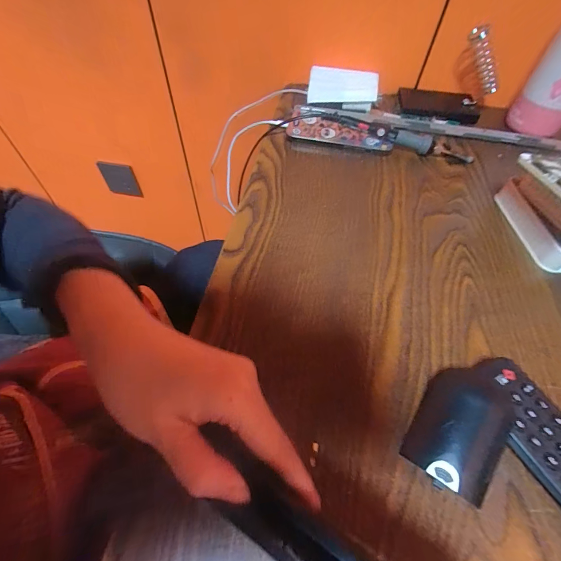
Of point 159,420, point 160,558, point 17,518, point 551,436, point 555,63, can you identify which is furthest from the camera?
point 555,63

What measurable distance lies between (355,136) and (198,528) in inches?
16.45

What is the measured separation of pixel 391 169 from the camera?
1.240ft

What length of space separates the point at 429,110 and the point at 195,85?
15.08 inches

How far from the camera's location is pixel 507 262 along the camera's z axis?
11.91 inches

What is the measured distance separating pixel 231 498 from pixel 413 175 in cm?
37.3

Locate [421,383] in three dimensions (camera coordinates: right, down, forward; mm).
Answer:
(109, 80, 238)

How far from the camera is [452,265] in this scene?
0.299m

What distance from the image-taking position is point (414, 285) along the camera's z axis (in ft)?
0.936

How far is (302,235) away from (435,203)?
161 millimetres

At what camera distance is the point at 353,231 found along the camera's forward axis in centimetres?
31.6

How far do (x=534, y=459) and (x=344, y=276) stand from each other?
181mm

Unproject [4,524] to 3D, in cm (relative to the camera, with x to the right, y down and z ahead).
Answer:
(-22.5, 19.9, 25.2)

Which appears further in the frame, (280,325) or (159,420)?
(280,325)

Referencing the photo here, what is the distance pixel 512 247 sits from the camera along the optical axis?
0.314m

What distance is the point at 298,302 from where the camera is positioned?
0.273 metres

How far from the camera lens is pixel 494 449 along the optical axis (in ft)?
0.648

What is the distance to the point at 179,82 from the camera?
54.1cm

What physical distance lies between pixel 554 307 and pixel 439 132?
26.3 centimetres

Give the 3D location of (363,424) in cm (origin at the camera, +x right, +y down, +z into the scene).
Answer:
(6.0, 10.4, 22.2)

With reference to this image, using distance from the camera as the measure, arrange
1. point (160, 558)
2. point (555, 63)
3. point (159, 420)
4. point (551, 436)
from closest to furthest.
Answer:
point (159, 420), point (160, 558), point (551, 436), point (555, 63)

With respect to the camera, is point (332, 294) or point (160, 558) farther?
point (332, 294)

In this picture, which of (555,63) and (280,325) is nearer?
(280,325)
